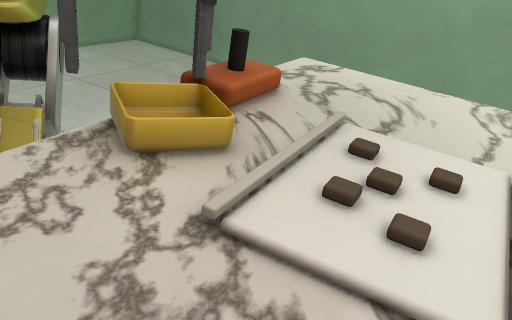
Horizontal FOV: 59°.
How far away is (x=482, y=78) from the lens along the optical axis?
280.7 centimetres

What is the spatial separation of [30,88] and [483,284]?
8.869ft

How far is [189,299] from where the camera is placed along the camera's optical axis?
0.217 meters

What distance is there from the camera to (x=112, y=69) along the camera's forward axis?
3.087 metres

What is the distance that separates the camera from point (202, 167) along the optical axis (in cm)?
34.5

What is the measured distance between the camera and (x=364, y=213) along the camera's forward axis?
0.979ft

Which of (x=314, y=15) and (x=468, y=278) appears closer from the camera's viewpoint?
(x=468, y=278)

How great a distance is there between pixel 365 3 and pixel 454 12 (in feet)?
1.829

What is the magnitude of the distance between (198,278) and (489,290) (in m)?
0.156

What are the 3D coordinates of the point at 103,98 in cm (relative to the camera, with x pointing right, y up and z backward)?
(-86.3, 34.8, -255.5)

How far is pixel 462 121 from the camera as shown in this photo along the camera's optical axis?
567 mm

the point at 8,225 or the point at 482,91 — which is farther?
the point at 482,91

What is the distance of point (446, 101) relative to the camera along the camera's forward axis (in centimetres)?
64.7

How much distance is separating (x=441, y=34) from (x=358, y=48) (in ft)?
1.754

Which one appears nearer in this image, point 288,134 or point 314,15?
point 288,134

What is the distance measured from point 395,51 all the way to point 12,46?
8.871ft

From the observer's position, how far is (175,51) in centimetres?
383.6

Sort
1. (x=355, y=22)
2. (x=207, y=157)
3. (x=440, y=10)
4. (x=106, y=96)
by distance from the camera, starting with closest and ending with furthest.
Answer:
(x=207, y=157) → (x=106, y=96) → (x=440, y=10) → (x=355, y=22)

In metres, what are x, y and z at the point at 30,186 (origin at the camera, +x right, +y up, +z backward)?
(-0.142, -0.017, -0.285)

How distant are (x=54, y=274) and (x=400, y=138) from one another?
14.36 inches

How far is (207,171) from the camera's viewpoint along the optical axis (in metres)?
0.340

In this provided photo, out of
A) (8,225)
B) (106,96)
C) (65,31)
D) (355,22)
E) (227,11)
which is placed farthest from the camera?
(227,11)

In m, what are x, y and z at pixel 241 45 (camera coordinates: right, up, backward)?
(-0.016, 0.126, -0.497)
